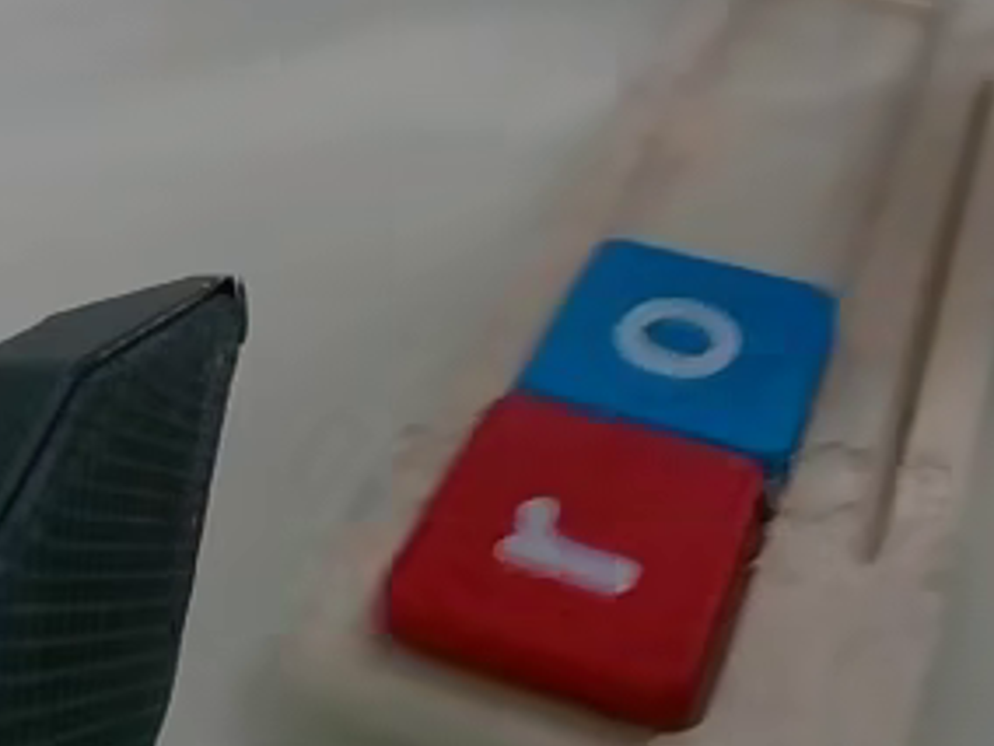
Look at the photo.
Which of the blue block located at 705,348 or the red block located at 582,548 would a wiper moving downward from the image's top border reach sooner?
the blue block
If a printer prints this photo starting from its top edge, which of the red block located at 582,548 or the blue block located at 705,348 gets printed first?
the blue block
